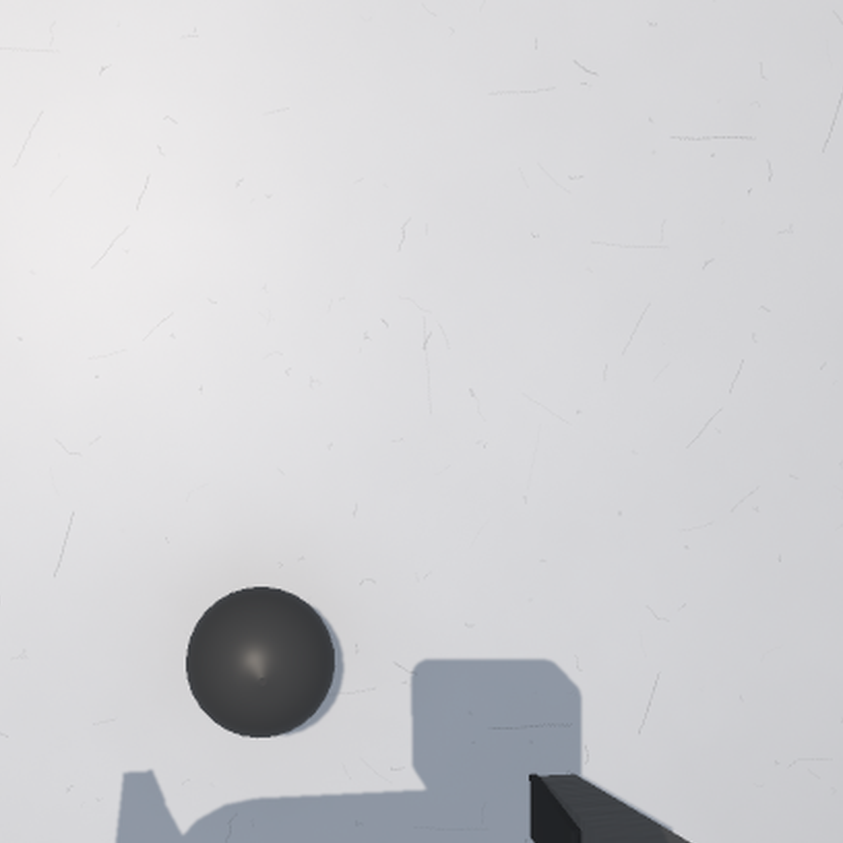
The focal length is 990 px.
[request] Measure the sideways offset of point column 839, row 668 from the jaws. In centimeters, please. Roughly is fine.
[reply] right: 18 cm
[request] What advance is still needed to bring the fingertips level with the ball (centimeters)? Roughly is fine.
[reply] approx. 8 cm
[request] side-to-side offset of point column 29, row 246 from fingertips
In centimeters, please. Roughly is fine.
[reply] left: 6 cm
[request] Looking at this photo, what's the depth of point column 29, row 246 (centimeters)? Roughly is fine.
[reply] approx. 27 cm
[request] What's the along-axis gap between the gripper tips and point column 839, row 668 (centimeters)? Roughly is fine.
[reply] approx. 13 cm
